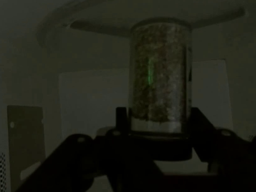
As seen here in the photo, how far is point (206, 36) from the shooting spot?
1.091 feet

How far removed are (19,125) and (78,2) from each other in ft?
0.58

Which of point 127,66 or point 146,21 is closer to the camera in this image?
point 146,21

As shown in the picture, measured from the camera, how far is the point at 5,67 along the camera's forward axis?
26.1 centimetres

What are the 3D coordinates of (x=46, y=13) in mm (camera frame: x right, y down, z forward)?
(-75, -76, 209)

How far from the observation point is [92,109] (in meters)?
0.49

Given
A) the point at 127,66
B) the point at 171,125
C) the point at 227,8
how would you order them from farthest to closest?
the point at 127,66 → the point at 227,8 → the point at 171,125

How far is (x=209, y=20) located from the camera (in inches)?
10.74

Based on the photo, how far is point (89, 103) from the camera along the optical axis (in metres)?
0.49

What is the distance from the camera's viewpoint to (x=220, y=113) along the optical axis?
1.621 feet

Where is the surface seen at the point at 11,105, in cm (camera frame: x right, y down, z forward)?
(-14.0, 1.1, 27.0)

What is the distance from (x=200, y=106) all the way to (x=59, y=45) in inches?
12.57

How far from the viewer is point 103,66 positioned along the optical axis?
1.514 feet

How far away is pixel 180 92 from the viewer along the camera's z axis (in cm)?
15.7

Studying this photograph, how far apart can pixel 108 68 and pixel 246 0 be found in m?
0.30

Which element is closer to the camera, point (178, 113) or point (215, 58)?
point (178, 113)

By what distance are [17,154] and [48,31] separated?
0.15 metres

